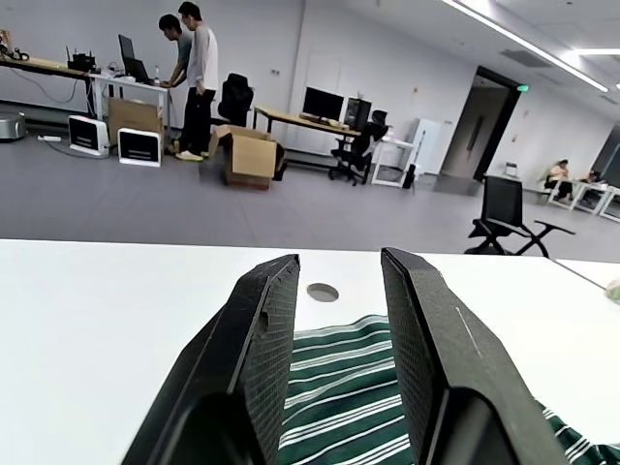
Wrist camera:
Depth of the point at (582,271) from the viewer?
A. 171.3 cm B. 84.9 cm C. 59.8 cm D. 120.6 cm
B
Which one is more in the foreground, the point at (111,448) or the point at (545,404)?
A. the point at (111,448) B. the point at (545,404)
A
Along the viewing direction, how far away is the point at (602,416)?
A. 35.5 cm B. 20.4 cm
A
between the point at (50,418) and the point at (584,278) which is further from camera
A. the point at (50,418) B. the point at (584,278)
B
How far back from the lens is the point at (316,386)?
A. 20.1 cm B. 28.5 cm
B
